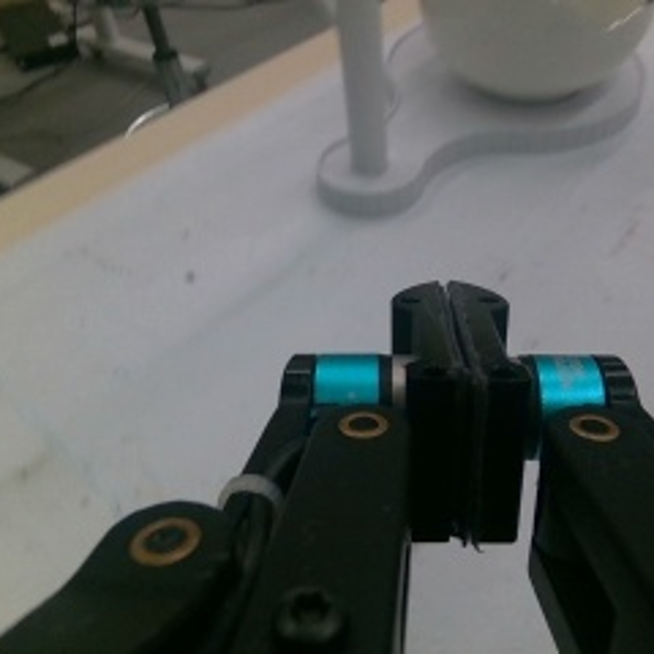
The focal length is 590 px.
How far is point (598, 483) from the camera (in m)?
0.07
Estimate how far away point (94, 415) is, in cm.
23.7
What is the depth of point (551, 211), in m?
0.31
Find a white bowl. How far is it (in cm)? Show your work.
Position in the image: (530, 47)
Endpoints: (437, 50), (633, 50)
Span in pixels = 633 - 437 = 196 px
Physical span ≈ 10.8 cm
Depth = focal length * physical span / span in pixels = 590 * 10.8 / 196 = 32.5 cm
